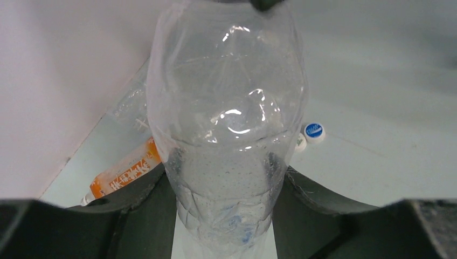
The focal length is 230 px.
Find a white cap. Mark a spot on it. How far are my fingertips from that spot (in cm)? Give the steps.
Where the fingertips would meet: at (226, 157), depth ≈ 14.9 cm
White cap: at (314, 132), depth ≈ 35.1 cm
Forward = object depth - fingertip depth = 35.1 - 14.9 = 20.2 cm
Right of the fingertips ≈ 13.1 cm
Down from the fingertips ≈ -1.4 cm
Distance = √(forward² + right² + down²) = √(20.2² + 13.1² + (-1.4)²) = 24.1 cm
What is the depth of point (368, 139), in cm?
32.9
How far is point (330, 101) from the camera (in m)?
0.378
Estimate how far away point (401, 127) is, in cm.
31.9
